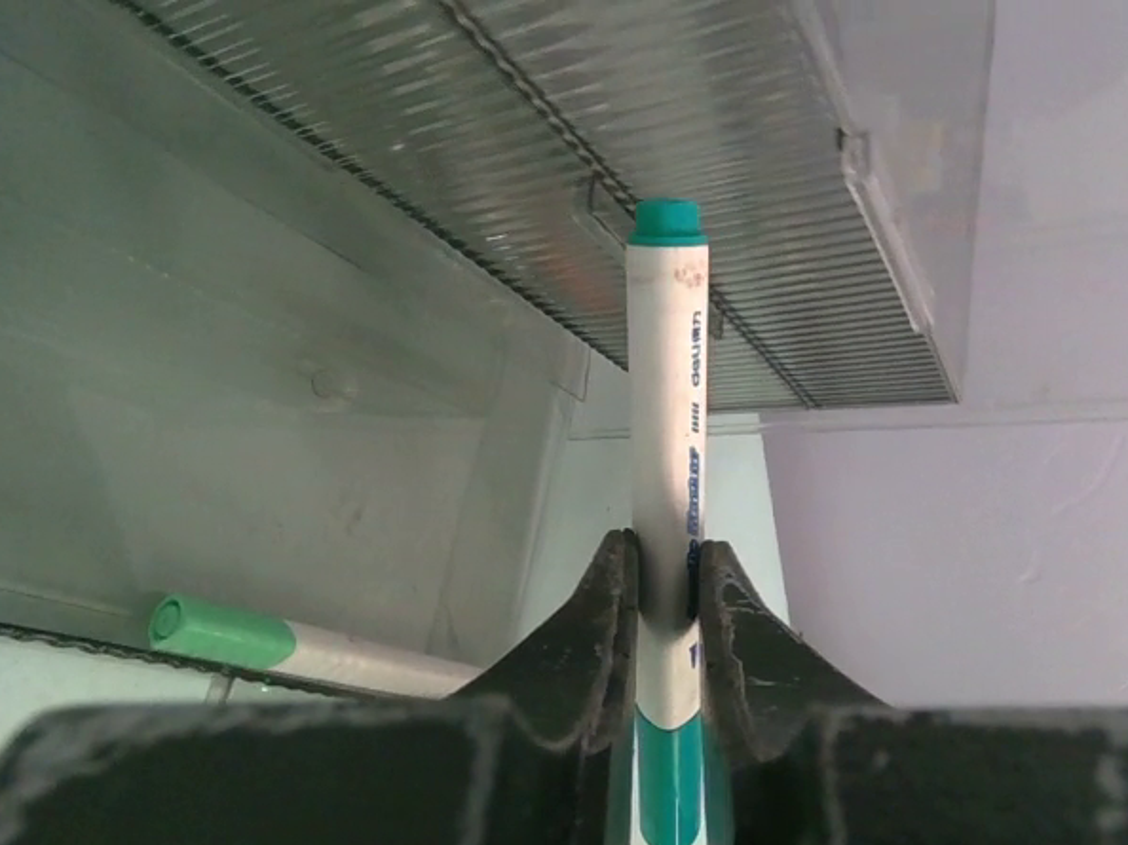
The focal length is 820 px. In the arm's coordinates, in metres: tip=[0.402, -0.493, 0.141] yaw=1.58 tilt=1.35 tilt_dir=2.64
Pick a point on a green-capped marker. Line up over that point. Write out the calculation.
Green-capped marker: at (285, 646)
Spot straight below the gripper: (225, 561)
Gap right in the picture ~ 0.011 m
Gap up in the picture ~ -0.020 m
Picture right, in the arm's axes = (cos(yaw), sin(yaw)) = (cos(1.58), sin(1.58)) = (-0.009, 1.000)
Picture up, in the arm's axes = (-sin(yaw), cos(yaw)) = (-1.000, -0.009)
Move = gap right * picture right + gap up * picture up = 0.011 * (-0.009, 1.000) + (-0.020) * (-1.000, -0.009) = (0.020, 0.011) m
Target = tip + move = (0.402, -0.493) + (0.020, 0.011) = (0.422, -0.482) m
Distance to move = sqrt(0.020**2 + 0.011**2) = 0.023 m
Lined up already (within 0.02 m)? 0.023 >= 0.02, so no
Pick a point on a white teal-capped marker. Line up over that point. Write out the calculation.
White teal-capped marker: at (665, 409)
Spot straight below the gripper: (225, 561)
Gap right in the picture ~ -0.026 m (measured in the arm's xy plane; from this camera angle, the point appears right of the landing spot)
Gap up in the picture ~ 0.022 m
Picture right, in the arm's axes = (cos(yaw), sin(yaw)) = (cos(1.58), sin(1.58)) = (-0.009, 1.000)
Picture up, in the arm's axes = (-sin(yaw), cos(yaw)) = (-1.000, -0.009)
Move = gap right * picture right + gap up * picture up = -0.026 * (-0.009, 1.000) + 0.022 * (-1.000, -0.009) = (-0.022, -0.026) m
Target = tip + move = (0.402, -0.493) + (-0.022, -0.026) = (0.380, -0.519) m
Distance to move = sqrt((-0.022)**2 + (-0.026)**2) = 0.034 m
Lined up already (within 0.02 m)? 0.034 >= 0.02, so no
